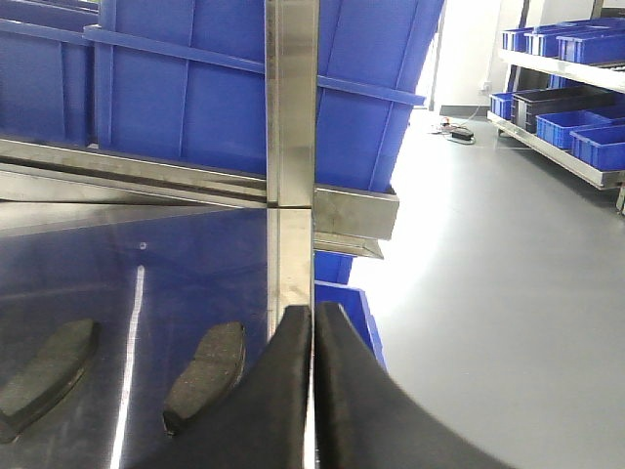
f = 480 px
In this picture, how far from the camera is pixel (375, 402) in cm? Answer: 7.5
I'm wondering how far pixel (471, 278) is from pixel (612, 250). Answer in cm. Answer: 85.9
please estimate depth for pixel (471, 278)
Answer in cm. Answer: 222.3
